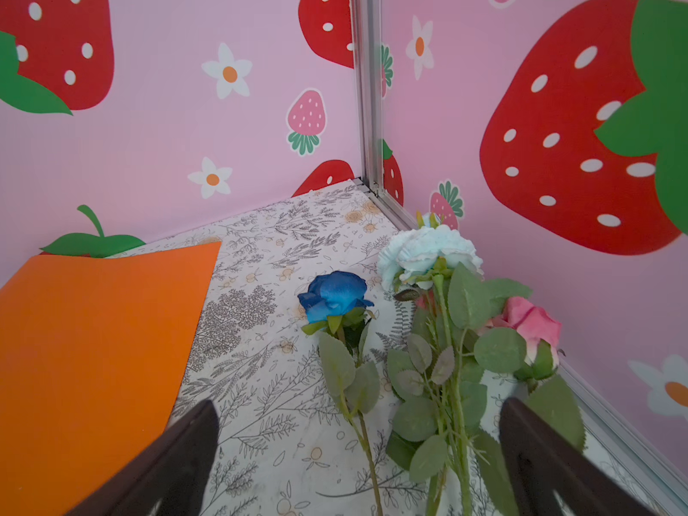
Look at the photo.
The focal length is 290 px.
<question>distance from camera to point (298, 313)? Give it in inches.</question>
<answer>13.2</answer>
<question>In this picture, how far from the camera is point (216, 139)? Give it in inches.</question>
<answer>17.5</answer>
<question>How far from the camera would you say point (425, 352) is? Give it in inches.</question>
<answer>9.9</answer>
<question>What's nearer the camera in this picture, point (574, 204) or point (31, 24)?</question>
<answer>point (574, 204)</answer>
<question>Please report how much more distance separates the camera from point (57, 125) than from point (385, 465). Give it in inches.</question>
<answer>5.8</answer>
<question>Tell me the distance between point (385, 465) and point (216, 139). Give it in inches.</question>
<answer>17.6</answer>
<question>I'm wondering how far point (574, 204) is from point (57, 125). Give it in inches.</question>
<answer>22.6</answer>
